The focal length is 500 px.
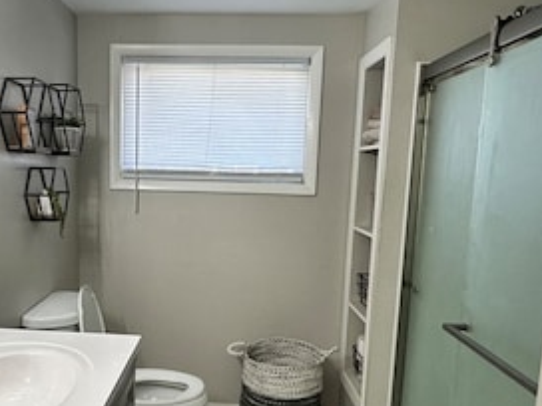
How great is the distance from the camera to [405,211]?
7.56ft

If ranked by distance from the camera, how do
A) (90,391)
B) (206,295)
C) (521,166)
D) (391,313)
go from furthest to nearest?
(206,295) → (391,313) → (521,166) → (90,391)

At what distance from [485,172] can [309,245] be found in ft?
4.07

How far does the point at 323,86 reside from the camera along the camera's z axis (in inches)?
110

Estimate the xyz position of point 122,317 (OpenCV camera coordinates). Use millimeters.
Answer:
(-879, 674, 2766)

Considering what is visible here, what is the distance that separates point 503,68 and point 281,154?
1344 mm

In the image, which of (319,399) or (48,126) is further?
(319,399)

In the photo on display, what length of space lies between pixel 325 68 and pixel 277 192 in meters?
0.69

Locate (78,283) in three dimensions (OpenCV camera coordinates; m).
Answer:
(-1.11, 0.47, 2.69)

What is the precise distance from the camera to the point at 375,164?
270cm

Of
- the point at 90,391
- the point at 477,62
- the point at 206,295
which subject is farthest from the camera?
the point at 206,295

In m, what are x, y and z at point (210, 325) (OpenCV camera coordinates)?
(-0.37, 0.72, 2.82)

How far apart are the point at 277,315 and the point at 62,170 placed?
1.42 metres

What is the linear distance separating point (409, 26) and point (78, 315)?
184 cm

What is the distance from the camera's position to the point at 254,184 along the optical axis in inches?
111

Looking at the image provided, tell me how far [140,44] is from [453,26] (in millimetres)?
1508

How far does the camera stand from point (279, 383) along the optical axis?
2.50 metres

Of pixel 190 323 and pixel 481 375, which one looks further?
pixel 190 323

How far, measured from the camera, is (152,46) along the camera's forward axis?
8.88ft

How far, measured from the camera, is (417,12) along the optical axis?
89.5 inches

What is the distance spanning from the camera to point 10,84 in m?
1.81

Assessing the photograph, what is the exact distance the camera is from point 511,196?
62.0 inches

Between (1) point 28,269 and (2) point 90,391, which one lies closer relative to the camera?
(2) point 90,391
